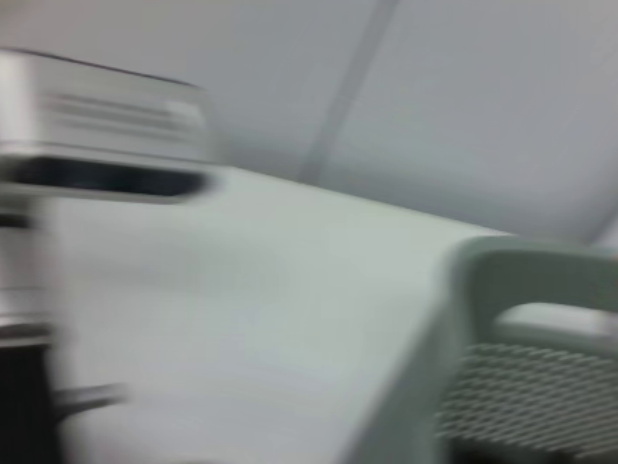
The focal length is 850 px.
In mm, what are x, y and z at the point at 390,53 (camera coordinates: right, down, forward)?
(63, -137, 656)

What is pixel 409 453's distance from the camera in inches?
16.14

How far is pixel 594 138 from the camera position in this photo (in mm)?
706

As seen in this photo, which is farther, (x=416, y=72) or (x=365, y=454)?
(x=416, y=72)

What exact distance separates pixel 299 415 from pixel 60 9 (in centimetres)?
34.7

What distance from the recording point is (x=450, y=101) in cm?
68.4

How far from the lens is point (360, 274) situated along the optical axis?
64.6 cm

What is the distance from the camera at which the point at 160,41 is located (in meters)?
0.655

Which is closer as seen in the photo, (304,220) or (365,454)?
(365,454)

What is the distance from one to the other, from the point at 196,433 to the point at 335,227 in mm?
225

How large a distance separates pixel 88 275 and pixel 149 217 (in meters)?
0.072

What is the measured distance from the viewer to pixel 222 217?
64.3cm

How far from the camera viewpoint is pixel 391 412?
461 mm

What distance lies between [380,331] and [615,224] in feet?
0.960

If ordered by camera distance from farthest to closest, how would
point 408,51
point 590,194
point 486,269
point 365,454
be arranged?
1. point 590,194
2. point 408,51
3. point 365,454
4. point 486,269

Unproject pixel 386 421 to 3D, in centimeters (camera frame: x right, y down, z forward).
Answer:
(4.2, 10.4, 46.4)

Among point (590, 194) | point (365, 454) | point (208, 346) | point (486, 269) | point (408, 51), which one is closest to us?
point (486, 269)

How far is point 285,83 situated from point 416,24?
11.3cm

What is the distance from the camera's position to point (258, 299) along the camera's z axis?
597 millimetres

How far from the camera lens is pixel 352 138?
713 mm

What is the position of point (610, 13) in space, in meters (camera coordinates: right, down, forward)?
(0.220, -0.159, 0.624)

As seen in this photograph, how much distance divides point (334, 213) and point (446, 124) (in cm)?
12.0

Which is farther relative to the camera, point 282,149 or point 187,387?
point 282,149
